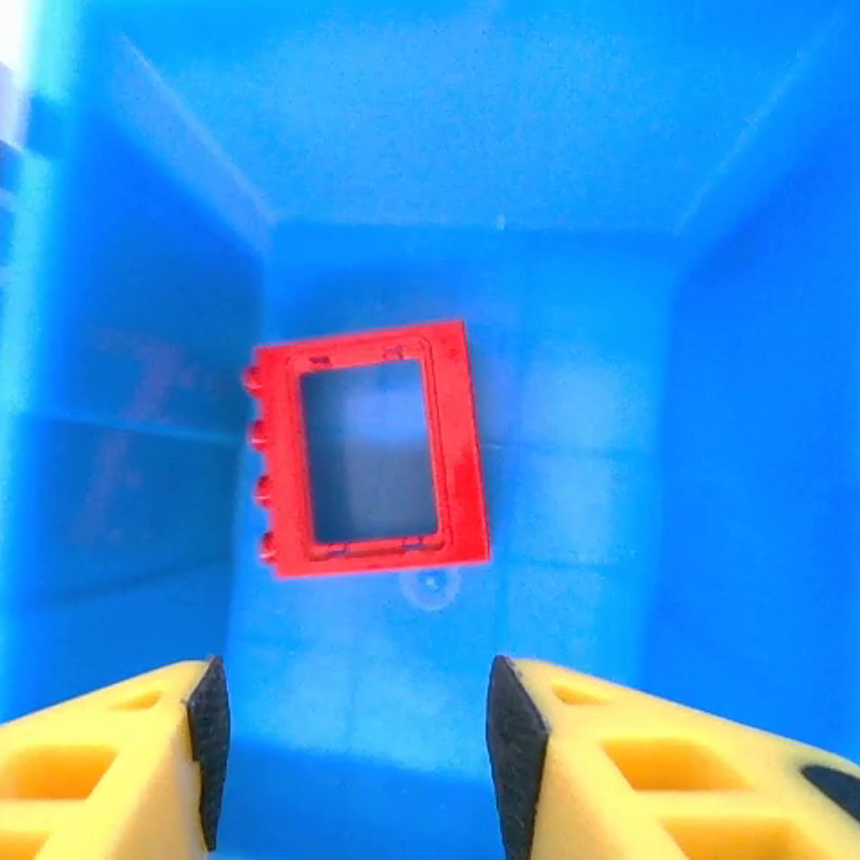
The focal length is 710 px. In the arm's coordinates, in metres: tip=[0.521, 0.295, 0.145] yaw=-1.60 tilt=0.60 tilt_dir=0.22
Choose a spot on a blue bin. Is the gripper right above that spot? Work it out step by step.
Blue bin: pixel (119, 357)
Where the gripper would land: (423, 594)
Offset right in the image ≈ -0.056 m
Offset up in the image ≈ 0.058 m
Image right, in the arm's axes = (cos(yaw), sin(yaw)) = (cos(-1.60), sin(-1.60)) = (-0.029, -1.000)
Image up, in the arm's axes = (-sin(yaw), cos(yaw)) = (1.000, -0.029)
Move = offset right × image right + offset up × image up = -0.056 × (-0.029, -1.000) + 0.058 × (1.000, -0.029) = (0.060, 0.054) m
Target = tip + move = (0.521, 0.295) + (0.060, 0.054) = (0.581, 0.349) m
Length of the move = √(0.060² + 0.054²) = 0.081 m
Lined up (within 0.02 m)? 0.081 ≥ 0.02, so no
